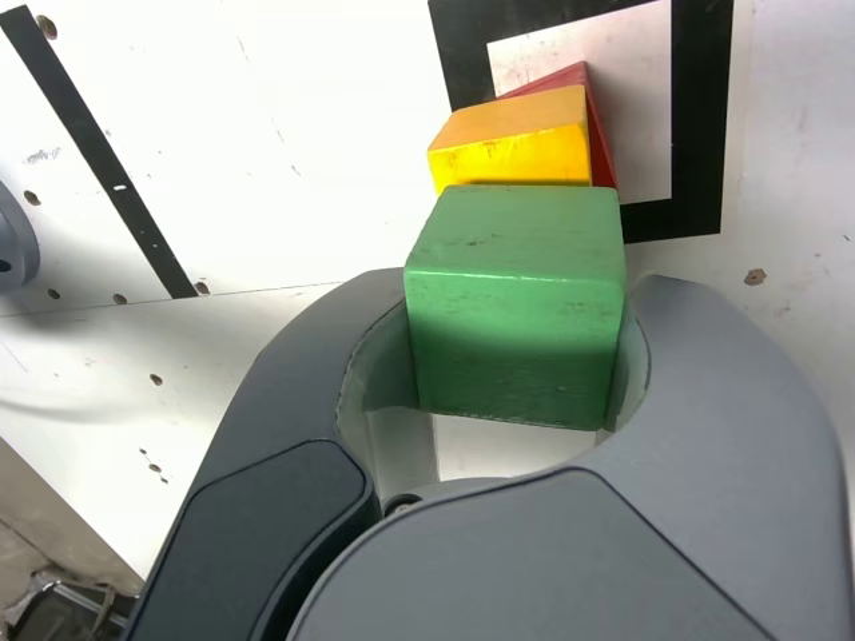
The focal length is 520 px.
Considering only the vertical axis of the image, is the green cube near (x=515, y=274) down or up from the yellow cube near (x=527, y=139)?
Down
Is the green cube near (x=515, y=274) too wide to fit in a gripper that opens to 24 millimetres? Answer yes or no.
Yes
